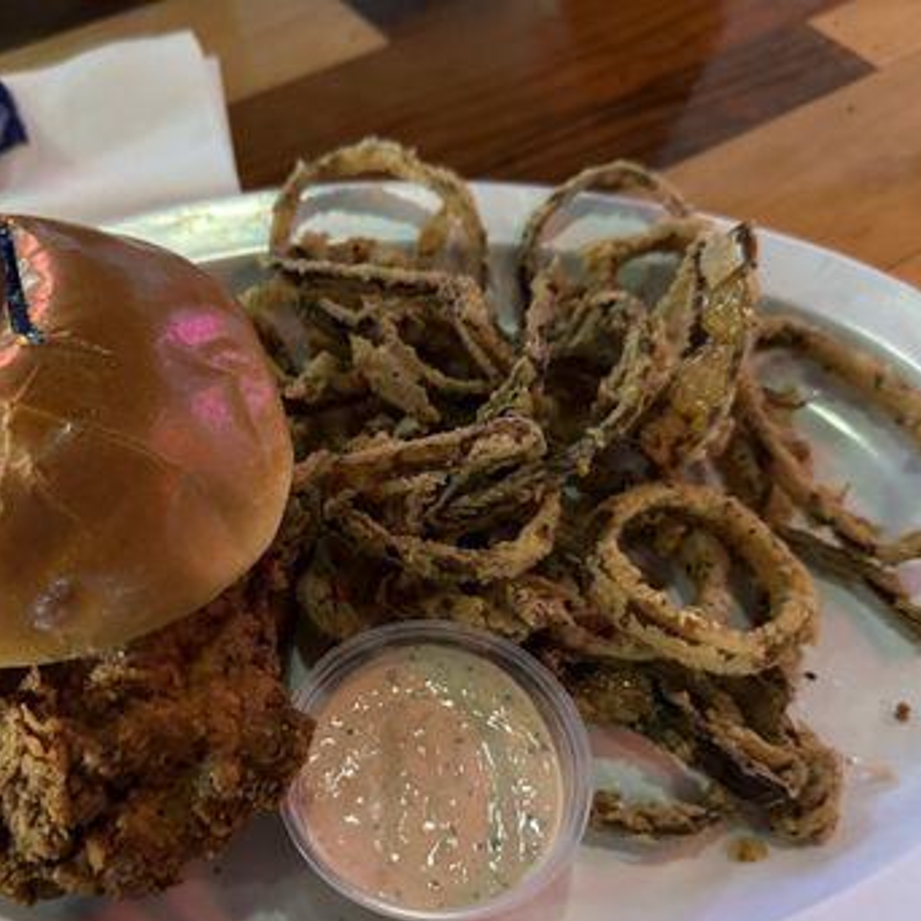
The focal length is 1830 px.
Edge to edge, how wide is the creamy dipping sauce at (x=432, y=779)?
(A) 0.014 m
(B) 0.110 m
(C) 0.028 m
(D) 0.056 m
D
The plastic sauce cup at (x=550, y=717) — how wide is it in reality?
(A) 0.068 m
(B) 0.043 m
A
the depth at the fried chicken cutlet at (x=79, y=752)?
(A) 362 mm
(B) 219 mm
A
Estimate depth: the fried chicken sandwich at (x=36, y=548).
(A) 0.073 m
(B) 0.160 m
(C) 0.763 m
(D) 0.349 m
D
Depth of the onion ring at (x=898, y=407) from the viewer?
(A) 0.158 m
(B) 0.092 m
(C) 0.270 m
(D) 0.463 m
D
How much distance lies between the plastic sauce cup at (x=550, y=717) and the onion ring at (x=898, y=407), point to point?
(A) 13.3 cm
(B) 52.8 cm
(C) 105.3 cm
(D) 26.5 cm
A
